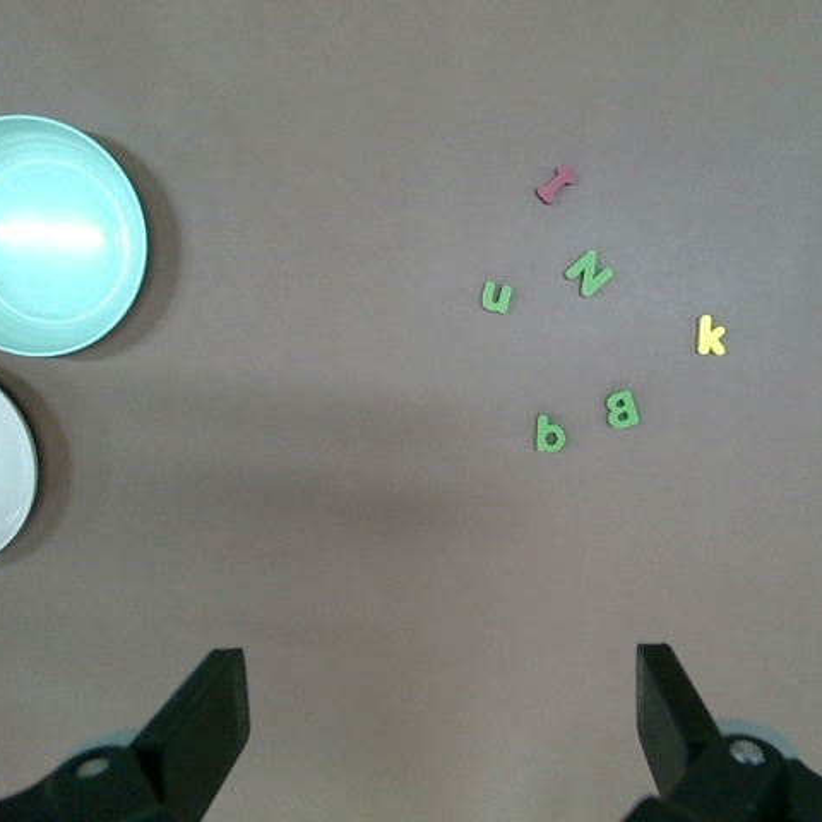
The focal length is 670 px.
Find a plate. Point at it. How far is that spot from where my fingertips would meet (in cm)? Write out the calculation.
Where the fingertips would meet: pixel (442, 655), depth ≈ 16.4 cm
Plate: pixel (40, 218), depth ≈ 57.3 cm
Ahead = object depth - fingertip depth = 57.3 - 16.4 = 40.9 cm
Right of the fingertips ≈ -37.9 cm
Down from the fingertips ≈ -23.0 cm
Total distance = sqrt(ahead^2 + right^2 + down^2) = sqrt(40.9^2 + (-37.9)^2 + (-23.0)^2) = 60.3 cm
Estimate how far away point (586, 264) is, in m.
0.566
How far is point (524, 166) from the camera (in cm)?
56.2
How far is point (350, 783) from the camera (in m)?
0.637
